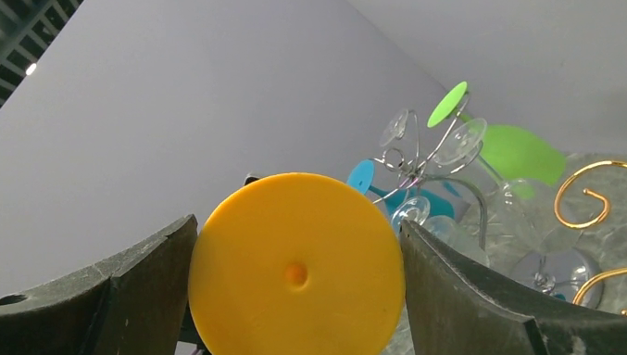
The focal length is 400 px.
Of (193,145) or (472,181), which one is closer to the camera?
(472,181)

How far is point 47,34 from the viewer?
10.689ft

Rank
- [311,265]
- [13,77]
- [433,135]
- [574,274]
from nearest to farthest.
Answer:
[311,265] < [433,135] < [574,274] < [13,77]

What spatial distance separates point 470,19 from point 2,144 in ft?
2.72

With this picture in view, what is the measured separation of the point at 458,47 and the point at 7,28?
3.34 meters

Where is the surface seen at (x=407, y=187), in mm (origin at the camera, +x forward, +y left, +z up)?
(541, -126, -14)

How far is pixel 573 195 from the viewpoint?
0.71 meters

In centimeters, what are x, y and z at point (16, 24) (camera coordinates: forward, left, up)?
(288.9, 216.4, 111.2)

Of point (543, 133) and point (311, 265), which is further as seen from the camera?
point (543, 133)

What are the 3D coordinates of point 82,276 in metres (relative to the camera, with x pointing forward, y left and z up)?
(0.089, 0.051, -0.022)

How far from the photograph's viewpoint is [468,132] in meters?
0.45

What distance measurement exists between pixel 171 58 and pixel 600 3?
2.211 feet

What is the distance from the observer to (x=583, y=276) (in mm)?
587

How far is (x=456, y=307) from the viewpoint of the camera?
87 mm

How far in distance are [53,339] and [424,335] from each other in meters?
0.09

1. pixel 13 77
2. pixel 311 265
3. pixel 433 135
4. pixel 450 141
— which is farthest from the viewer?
pixel 13 77

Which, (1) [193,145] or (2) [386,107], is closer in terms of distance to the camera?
(1) [193,145]

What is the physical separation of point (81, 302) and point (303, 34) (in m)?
0.81

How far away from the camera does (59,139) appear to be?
0.72 metres

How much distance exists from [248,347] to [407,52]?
849 millimetres

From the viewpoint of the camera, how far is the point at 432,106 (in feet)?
2.98

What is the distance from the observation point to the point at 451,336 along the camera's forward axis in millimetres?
90

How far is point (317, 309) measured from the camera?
12.8cm
